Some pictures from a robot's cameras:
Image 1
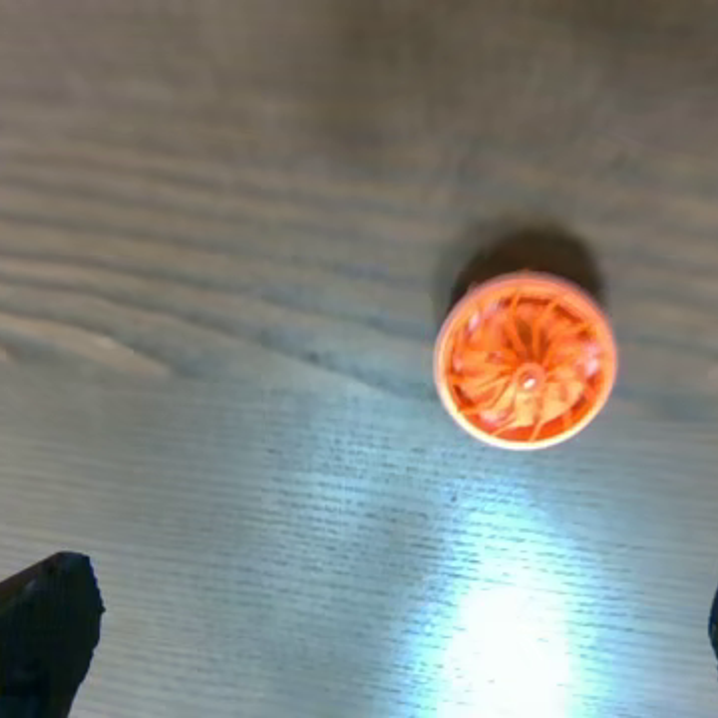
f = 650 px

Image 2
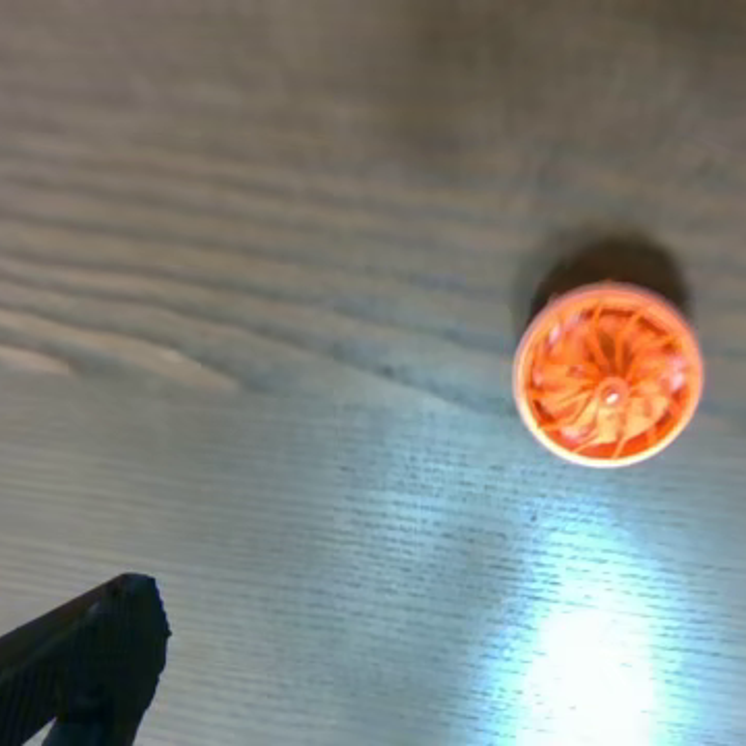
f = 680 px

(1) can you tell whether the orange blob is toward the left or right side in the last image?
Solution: Right
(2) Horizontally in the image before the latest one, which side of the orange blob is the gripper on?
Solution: Left
